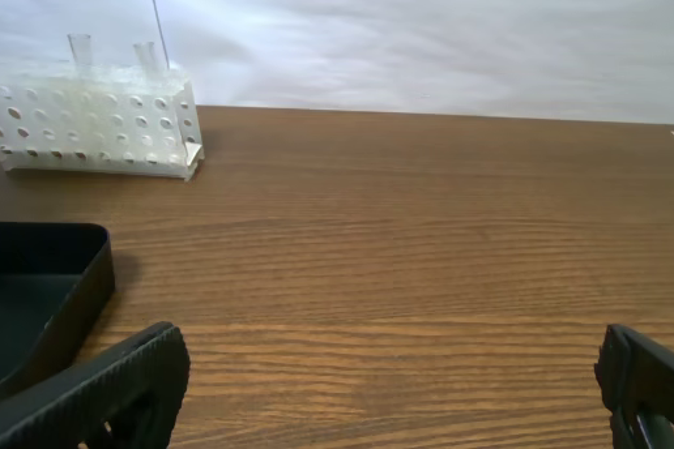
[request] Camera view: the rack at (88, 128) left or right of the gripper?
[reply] Left.
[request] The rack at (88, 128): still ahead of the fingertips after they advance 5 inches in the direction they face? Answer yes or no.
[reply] Yes.
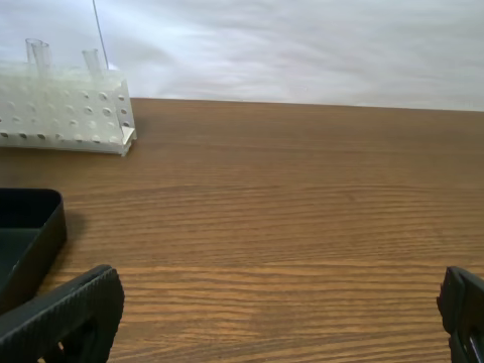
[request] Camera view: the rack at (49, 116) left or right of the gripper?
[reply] Left.
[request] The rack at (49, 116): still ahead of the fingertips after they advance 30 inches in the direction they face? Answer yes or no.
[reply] No.
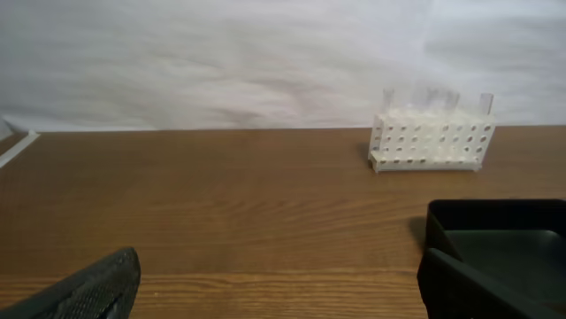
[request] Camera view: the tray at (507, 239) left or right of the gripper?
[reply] Right.
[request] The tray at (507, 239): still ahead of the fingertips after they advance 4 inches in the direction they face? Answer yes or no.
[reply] Yes.
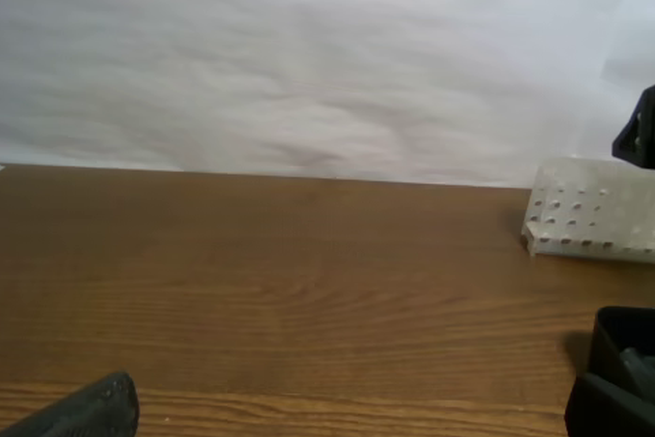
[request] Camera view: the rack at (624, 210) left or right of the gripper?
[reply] Right.
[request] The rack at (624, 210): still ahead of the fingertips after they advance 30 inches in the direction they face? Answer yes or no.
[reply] No.
